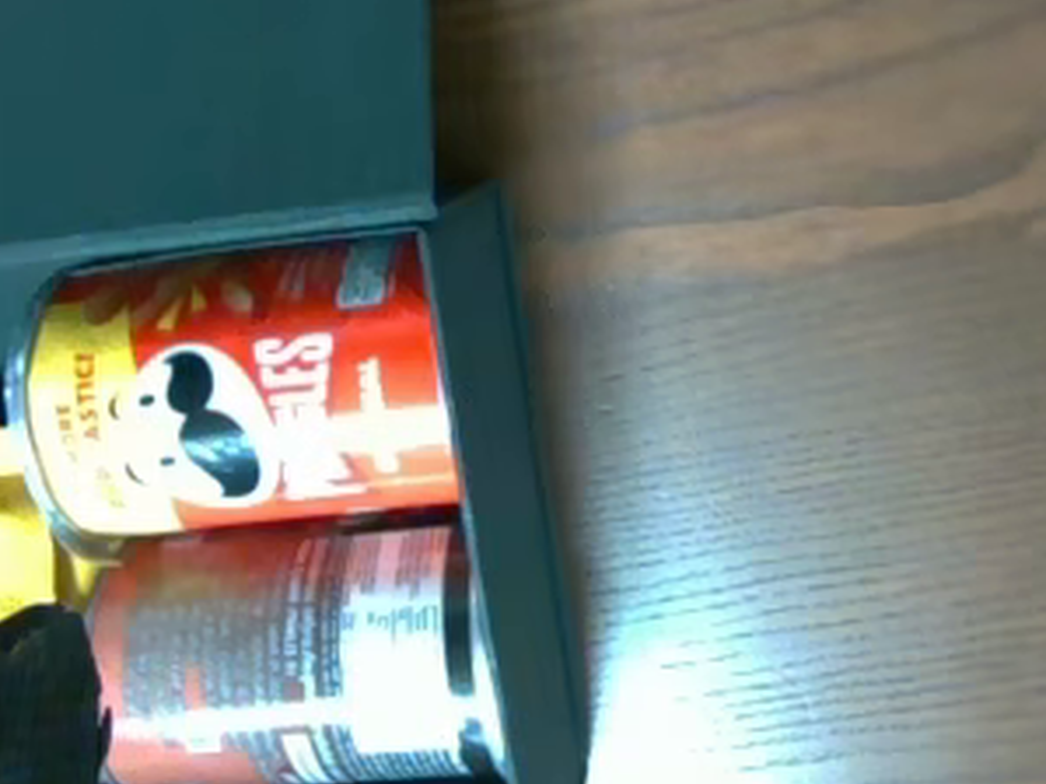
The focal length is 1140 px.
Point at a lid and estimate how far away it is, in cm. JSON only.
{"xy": [5, 19], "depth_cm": 25.0}
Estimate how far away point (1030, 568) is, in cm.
32.1
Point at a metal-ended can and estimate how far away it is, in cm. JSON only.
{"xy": [225, 393], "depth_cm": 25.0}
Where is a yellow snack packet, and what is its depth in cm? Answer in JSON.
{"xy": [15, 572], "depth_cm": 30.2}
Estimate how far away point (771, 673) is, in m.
0.332
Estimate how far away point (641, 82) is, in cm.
30.0
